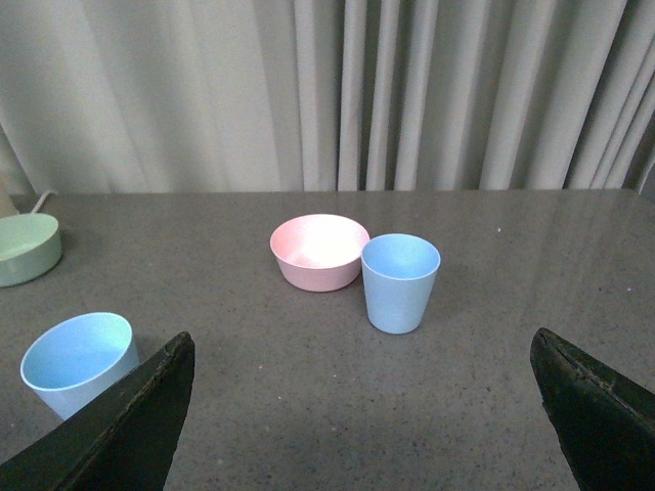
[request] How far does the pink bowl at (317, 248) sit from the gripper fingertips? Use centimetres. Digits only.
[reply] 45
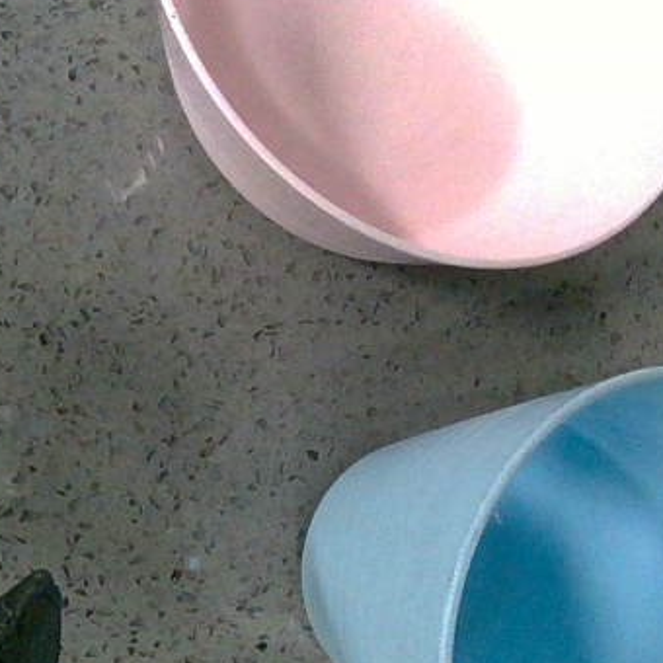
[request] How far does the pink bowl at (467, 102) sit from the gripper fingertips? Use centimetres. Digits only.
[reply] 14
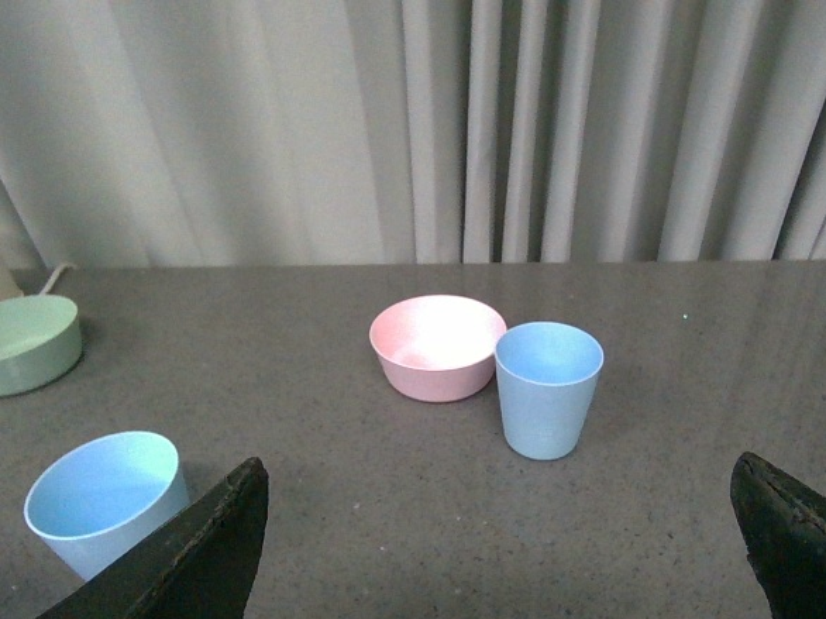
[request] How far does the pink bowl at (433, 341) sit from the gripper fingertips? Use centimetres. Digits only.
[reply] 45
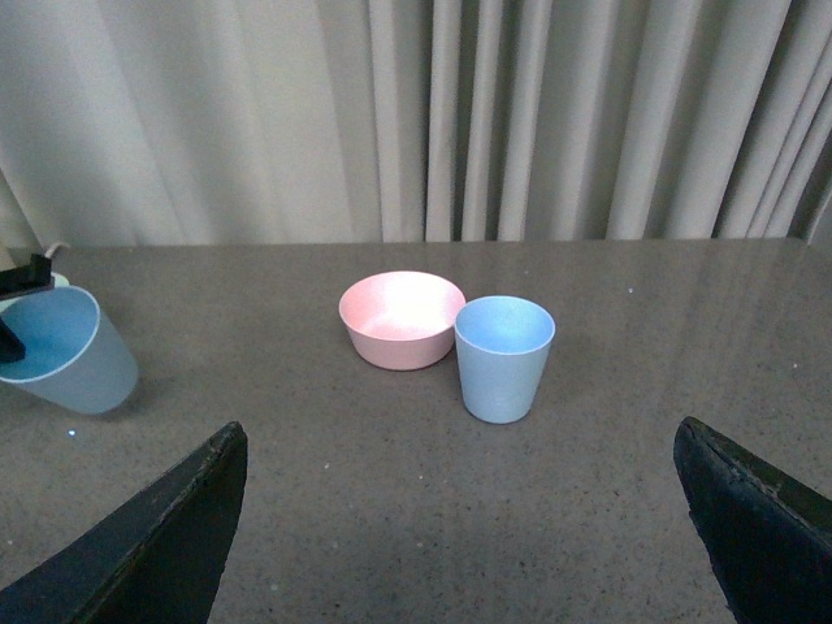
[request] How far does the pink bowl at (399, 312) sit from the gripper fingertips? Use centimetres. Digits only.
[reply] 45
